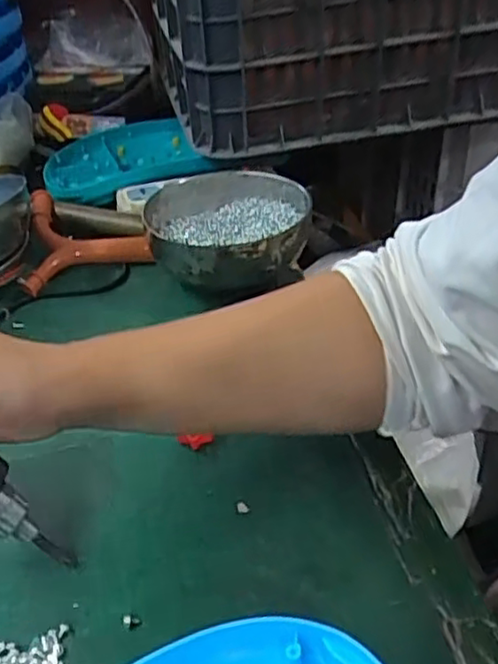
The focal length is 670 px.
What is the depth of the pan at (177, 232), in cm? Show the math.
Edge pixels: (36, 229), (310, 227)
Physical size ≈ 24.7 cm
Size in pixels = √((310 − 36)² + (229 − 227)²) = 274 px
Distance = focal length × physical size / size in pixels = 670 × 24.7 / 274 = 60.4 cm
